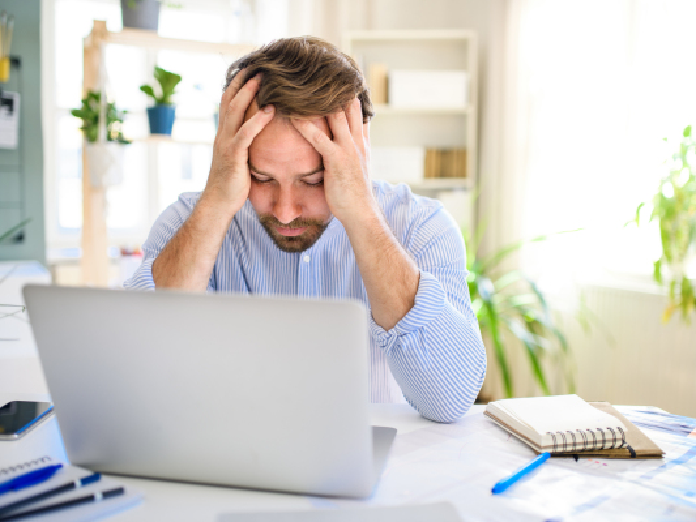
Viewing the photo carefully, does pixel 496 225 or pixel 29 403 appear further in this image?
pixel 496 225

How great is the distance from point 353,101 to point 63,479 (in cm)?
78

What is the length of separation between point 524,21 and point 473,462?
9.01ft

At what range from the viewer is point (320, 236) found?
1.18 metres

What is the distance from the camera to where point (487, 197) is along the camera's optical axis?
132 inches

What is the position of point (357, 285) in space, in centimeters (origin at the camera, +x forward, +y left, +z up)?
(122, -2, -5)

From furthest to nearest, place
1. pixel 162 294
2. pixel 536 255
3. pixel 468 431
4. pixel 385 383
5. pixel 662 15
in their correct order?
pixel 536 255 → pixel 662 15 → pixel 385 383 → pixel 468 431 → pixel 162 294

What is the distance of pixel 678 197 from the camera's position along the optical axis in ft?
6.67

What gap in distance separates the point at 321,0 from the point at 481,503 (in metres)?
3.31

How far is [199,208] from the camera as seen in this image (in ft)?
3.58

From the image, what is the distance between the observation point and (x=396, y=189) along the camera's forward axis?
129 centimetres

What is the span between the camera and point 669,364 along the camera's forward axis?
7.31 ft

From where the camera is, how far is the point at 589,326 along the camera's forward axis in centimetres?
262

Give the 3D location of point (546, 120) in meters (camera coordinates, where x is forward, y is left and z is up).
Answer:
(2.79, -0.95, 0.67)

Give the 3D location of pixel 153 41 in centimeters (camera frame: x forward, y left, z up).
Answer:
(255, 85, 96)

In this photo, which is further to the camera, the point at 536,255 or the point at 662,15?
the point at 536,255

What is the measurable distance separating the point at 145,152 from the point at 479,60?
2.13 metres

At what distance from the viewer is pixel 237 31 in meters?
3.74

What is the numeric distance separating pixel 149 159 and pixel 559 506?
11.7 feet

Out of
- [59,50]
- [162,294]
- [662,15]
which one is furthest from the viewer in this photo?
[59,50]

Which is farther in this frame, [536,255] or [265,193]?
[536,255]

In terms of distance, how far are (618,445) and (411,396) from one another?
0.30 meters

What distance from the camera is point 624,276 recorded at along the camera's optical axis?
101 inches
